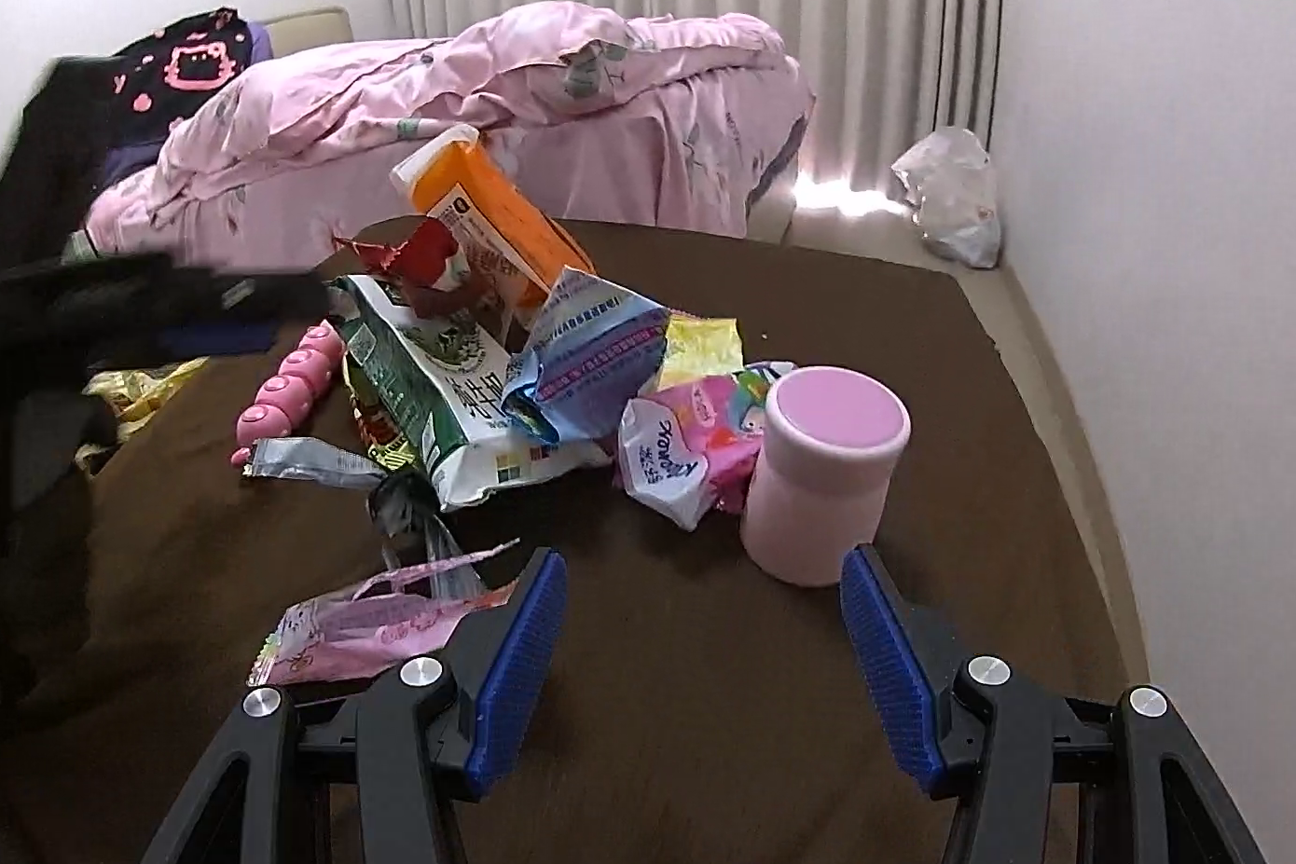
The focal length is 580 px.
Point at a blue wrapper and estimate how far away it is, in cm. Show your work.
Position in the image: (591, 358)
Edges: (541, 442), (627, 290)
Span in the image = sqrt((627 - 541)^2 + (442 - 290)^2) = 175 px
Real span: about 6.5 cm
Depth = focal length * real span / span in the image = 580 * 6.5 / 175 = 21.5 cm
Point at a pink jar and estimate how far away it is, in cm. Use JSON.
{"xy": [824, 470], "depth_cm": 17.6}
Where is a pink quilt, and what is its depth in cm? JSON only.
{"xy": [517, 97], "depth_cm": 50.4}
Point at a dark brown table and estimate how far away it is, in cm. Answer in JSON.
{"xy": [703, 721], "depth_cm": 16.3}
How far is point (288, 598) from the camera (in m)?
0.175
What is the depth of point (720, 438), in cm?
23.9
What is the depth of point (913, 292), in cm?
42.9
